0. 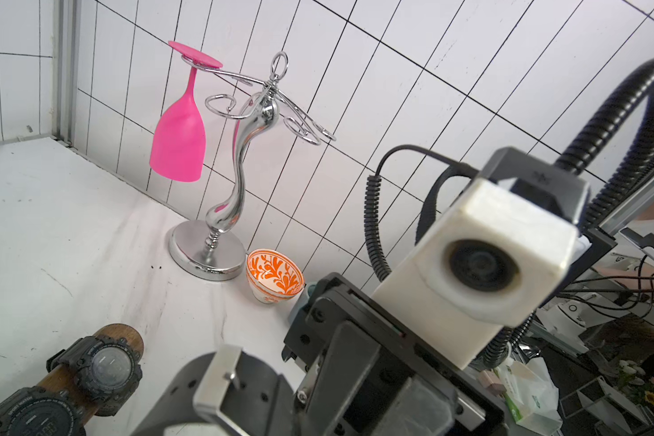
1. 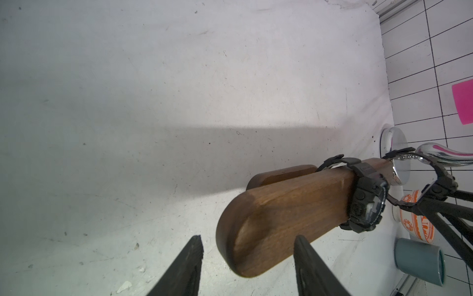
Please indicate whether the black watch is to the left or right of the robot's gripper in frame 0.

left

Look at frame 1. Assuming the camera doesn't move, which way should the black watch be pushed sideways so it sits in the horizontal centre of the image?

left

